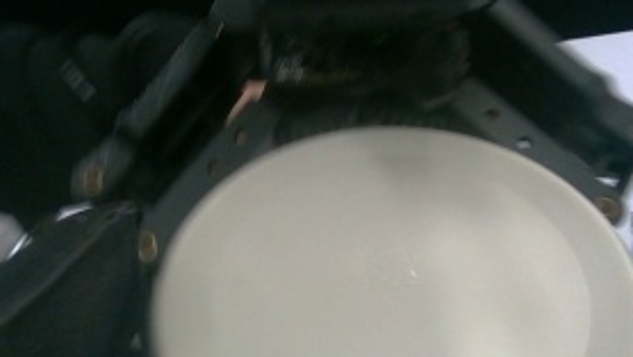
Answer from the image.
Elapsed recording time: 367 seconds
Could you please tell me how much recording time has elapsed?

The elapsed recording time is 367 seconds.

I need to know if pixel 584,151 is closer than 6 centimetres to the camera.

no

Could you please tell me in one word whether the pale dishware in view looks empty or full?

Empty

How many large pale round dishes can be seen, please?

There is one large pale round dish.

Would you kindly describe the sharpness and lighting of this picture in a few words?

Blurry and rather dim

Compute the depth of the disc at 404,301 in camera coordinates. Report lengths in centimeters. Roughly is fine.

7 centimetres

